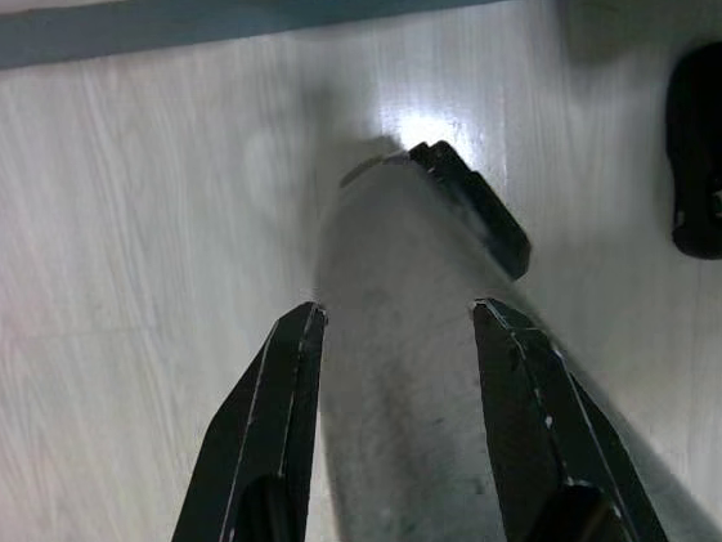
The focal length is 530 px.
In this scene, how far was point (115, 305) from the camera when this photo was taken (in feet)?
2.029

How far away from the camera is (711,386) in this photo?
57.8 centimetres

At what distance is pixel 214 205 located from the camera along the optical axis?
57.8 cm

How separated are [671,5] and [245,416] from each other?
58.5 centimetres

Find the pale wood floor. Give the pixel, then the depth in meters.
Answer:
[103, 216], 0.594 meters

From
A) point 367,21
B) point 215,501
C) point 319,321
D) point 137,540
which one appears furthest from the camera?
point 137,540

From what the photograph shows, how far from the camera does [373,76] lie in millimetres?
533

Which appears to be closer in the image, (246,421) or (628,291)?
(246,421)

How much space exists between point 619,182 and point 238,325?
0.443 metres

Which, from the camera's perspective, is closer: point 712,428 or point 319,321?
point 319,321

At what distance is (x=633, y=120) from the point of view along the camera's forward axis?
52.2 cm

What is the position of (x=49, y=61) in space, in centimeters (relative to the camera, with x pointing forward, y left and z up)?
(53.8, 32.1, 21.6)

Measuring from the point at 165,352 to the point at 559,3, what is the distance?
56.6cm

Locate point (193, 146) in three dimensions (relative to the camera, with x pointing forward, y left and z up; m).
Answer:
(0.565, 0.180, 0.135)

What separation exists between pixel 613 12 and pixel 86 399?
0.728m

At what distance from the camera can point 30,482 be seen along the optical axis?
2.262ft

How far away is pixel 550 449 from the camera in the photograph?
72 millimetres

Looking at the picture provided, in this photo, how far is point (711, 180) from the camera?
1.570 feet
